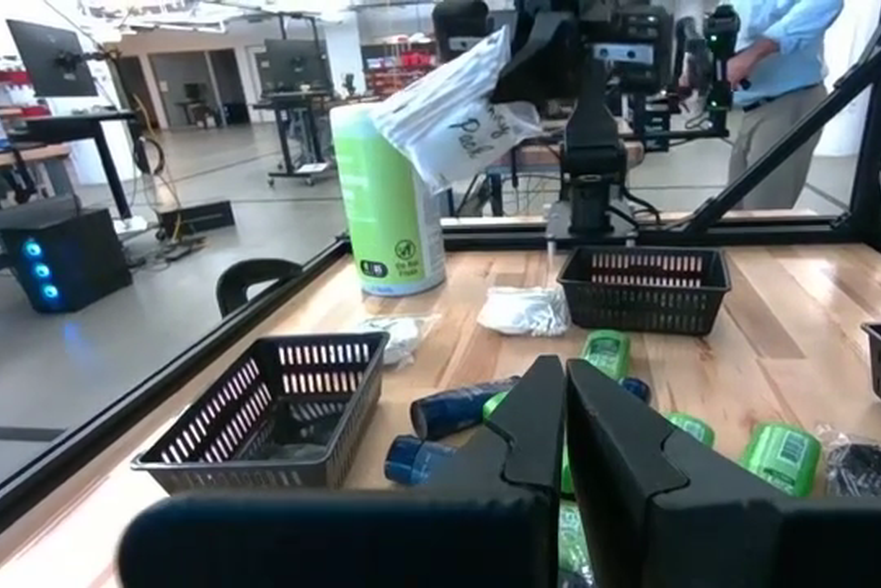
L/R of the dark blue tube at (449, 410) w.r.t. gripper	left
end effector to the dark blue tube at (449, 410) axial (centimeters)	23.2
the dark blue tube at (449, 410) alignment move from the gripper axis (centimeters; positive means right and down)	-5.6, 14.9
